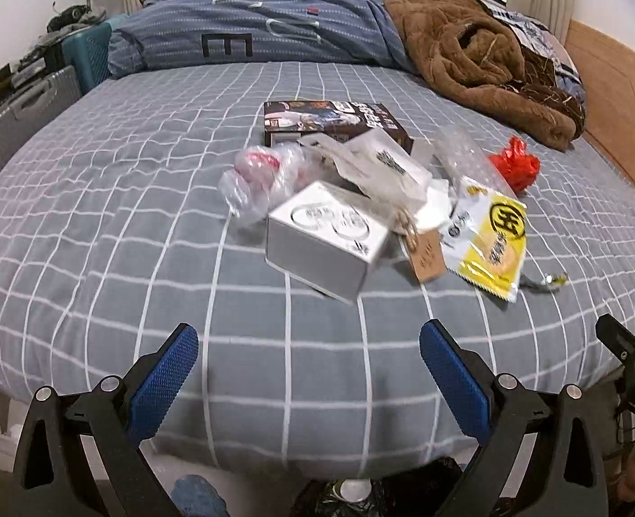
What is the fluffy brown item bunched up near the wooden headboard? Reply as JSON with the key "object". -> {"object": "blanket"}
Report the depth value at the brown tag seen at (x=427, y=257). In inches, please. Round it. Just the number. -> 8
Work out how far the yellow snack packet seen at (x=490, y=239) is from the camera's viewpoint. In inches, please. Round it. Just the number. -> 8
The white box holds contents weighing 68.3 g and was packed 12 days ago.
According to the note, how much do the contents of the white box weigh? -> The contents of the white box weigh 68.3 g.
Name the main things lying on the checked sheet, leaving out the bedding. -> White box, dark box, yellow and white packet, crumpled plastic bags, red plastic, brown tag
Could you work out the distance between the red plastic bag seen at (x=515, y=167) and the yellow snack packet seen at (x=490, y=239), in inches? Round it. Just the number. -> 6
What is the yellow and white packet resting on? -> The yellow and white packet is resting on the bed.
